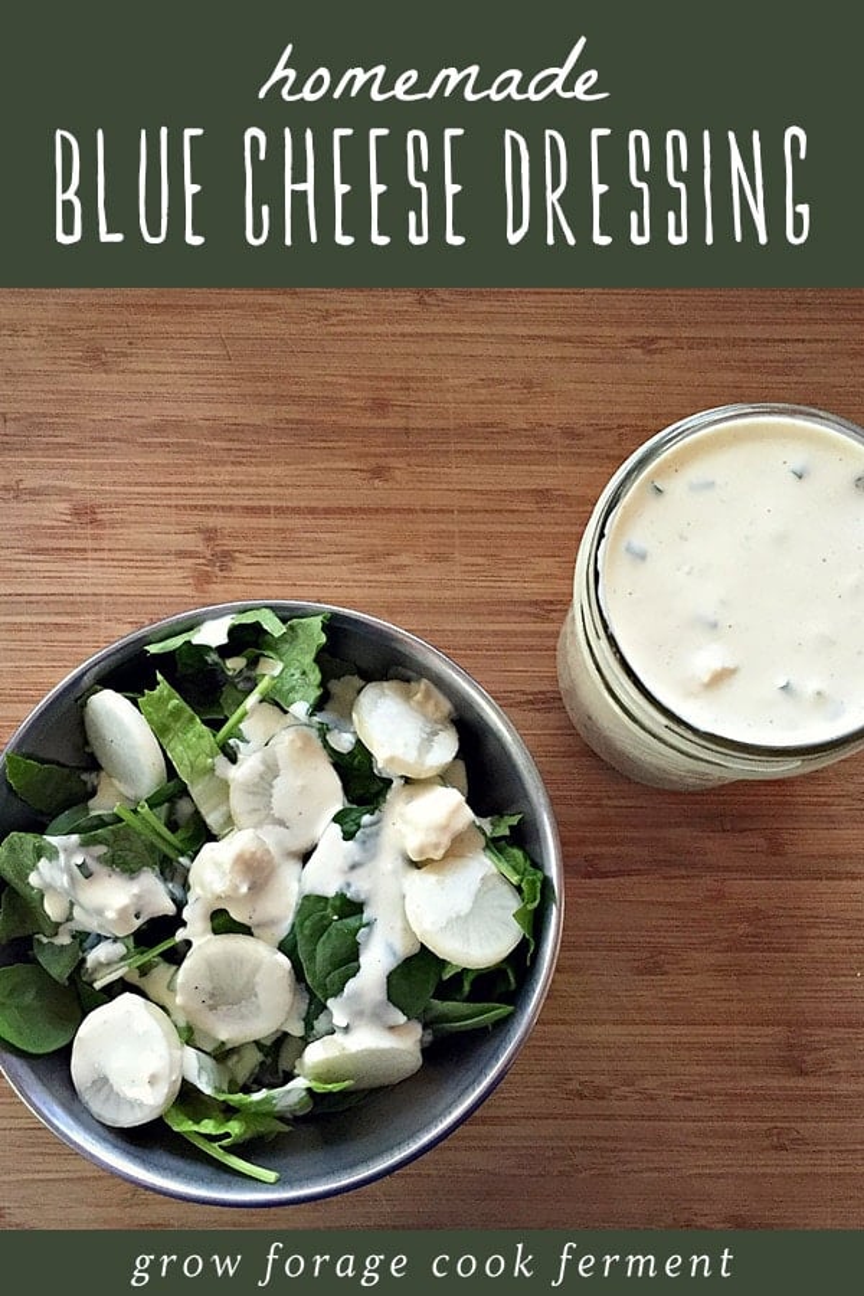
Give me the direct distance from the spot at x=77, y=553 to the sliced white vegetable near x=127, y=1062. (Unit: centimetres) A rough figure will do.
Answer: Close to 15 centimetres.
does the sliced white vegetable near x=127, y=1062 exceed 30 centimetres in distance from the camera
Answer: Yes.
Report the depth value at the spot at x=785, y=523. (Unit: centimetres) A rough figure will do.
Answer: 53 centimetres from the camera.
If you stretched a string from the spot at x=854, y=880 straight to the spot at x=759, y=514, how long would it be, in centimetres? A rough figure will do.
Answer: It's about 12 centimetres.
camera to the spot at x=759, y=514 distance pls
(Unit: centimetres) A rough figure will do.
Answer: Roughly 53 centimetres.
